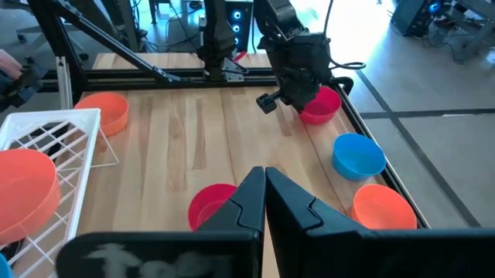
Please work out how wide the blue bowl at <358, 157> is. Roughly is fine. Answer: roughly 12cm
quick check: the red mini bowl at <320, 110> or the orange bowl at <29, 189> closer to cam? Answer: The orange bowl, I think.
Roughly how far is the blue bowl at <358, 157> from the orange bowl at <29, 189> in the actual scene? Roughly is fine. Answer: About 62cm, straight-line.
